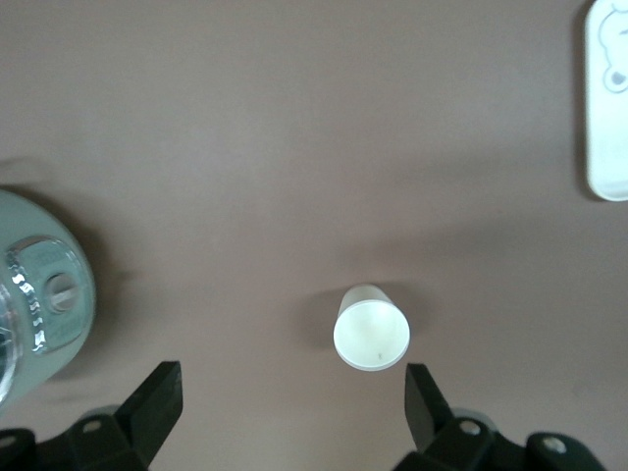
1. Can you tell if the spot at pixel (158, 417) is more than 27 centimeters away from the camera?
nope
